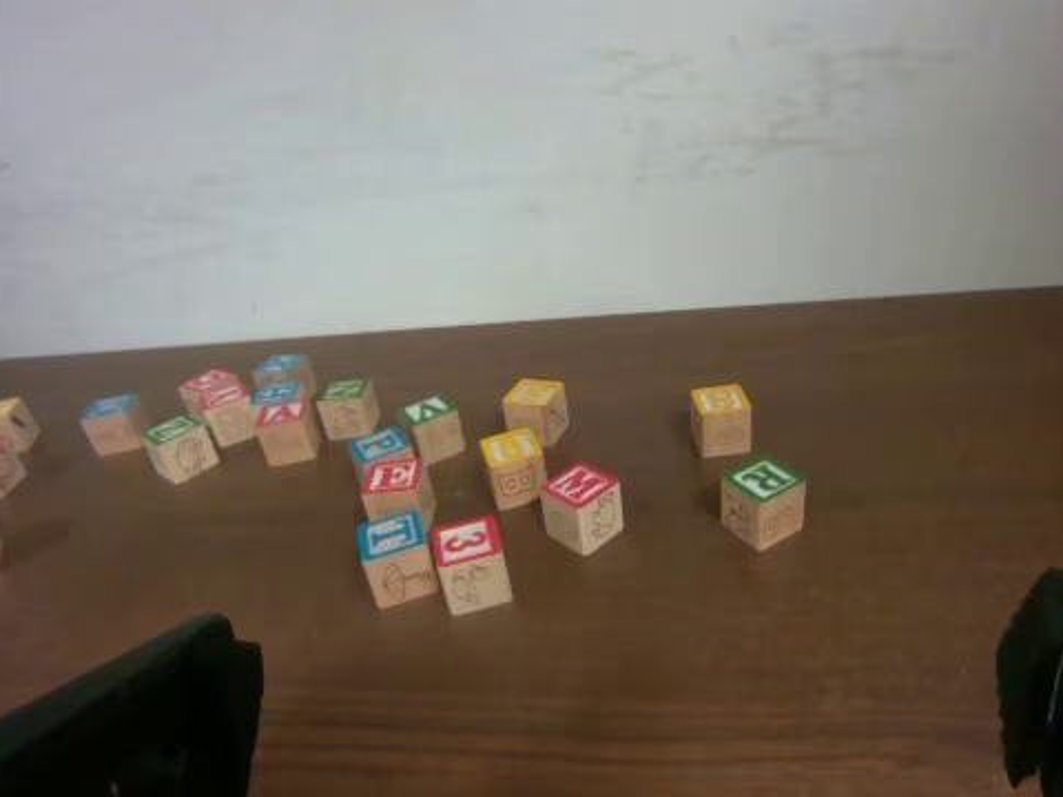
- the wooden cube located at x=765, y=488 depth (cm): 35
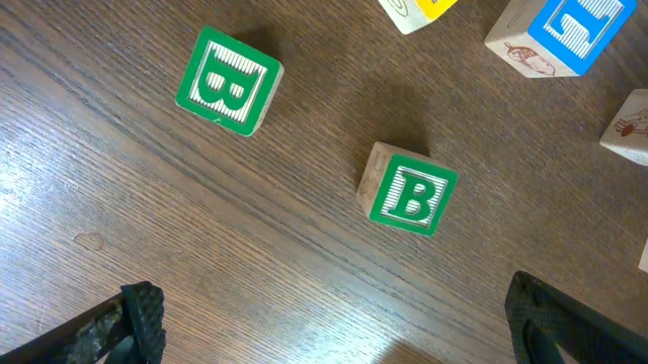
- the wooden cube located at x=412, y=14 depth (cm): 13
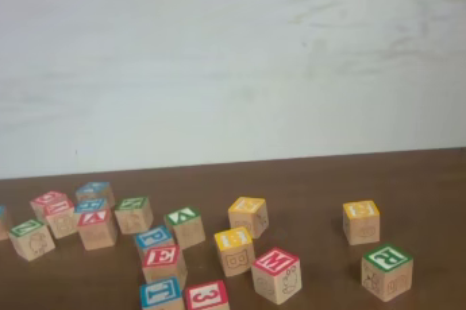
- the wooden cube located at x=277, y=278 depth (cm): 35
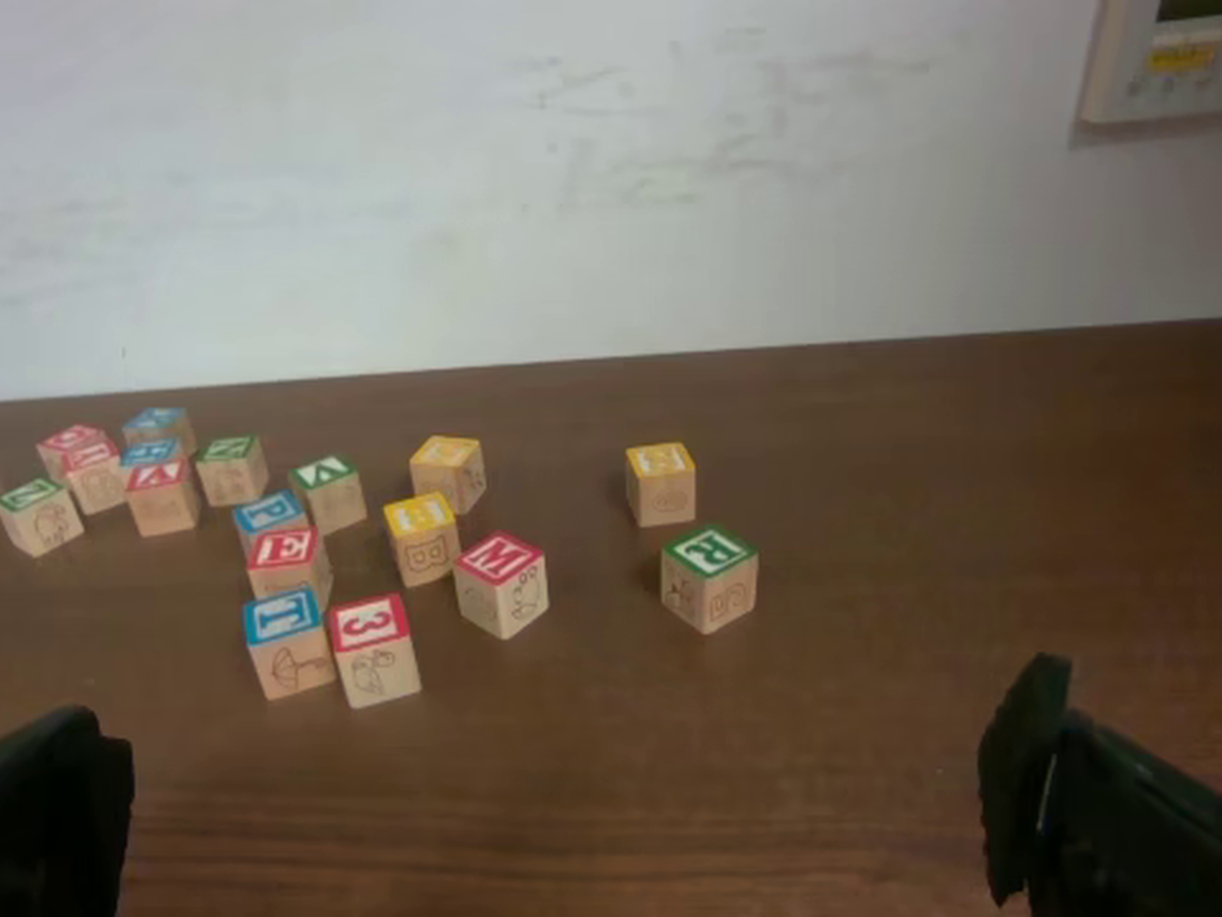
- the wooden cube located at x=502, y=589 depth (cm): 35
